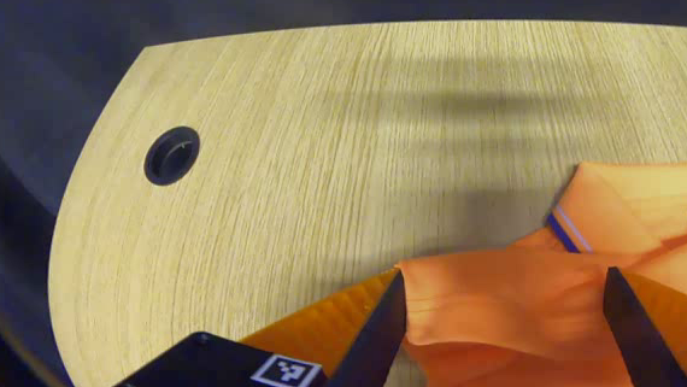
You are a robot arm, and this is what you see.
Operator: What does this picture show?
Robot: A two-fingered gripper is at an orange cloth on a light wood-grain table with a round dark-rimmed hole in it.
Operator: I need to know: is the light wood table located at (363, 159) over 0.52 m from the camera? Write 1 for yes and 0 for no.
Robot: 0
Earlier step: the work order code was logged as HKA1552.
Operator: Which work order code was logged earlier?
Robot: HKA1552
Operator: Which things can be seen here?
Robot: Table, cloth, gripper fingers, black-and-white square marker
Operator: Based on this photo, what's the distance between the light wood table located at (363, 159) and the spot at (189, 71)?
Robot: 0.232 m
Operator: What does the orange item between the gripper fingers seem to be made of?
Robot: Fabric
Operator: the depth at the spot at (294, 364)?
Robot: 0.093 m
